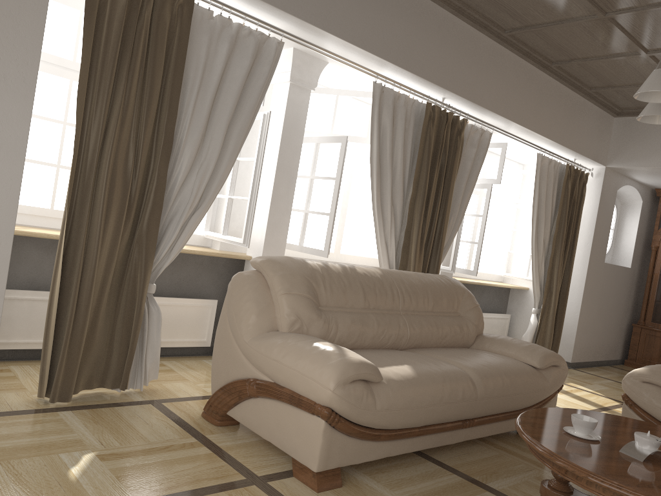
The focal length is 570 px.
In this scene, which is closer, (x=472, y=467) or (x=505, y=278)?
(x=472, y=467)

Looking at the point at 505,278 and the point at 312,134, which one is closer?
the point at 312,134

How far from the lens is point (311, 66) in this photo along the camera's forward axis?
13.6ft

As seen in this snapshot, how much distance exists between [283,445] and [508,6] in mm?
3441

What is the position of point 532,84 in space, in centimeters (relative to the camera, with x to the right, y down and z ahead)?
(184, -148, 521)

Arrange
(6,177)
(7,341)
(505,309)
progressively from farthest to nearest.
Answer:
(505,309)
(7,341)
(6,177)

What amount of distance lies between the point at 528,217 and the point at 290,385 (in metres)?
5.32

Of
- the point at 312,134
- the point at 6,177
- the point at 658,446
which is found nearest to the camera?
the point at 658,446

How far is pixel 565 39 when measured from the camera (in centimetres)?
459

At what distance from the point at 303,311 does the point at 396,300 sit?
0.78 m

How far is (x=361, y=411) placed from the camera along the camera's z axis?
2.42m

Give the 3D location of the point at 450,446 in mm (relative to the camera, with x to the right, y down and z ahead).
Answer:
(668, 1107, 3193)

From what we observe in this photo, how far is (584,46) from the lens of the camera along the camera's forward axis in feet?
15.3

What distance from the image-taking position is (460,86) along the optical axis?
14.8 feet

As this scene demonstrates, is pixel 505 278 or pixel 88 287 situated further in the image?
pixel 505 278

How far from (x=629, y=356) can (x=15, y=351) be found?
6952 mm

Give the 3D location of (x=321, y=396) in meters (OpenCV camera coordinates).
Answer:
(-0.04, 0.61, 2.36)

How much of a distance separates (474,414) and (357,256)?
8.48 feet

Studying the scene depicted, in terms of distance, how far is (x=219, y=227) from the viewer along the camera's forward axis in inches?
171

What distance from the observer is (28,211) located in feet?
11.5

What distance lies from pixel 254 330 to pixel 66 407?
3.30ft

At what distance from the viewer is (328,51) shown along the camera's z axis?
12.3 feet

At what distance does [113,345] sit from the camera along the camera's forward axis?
315 cm
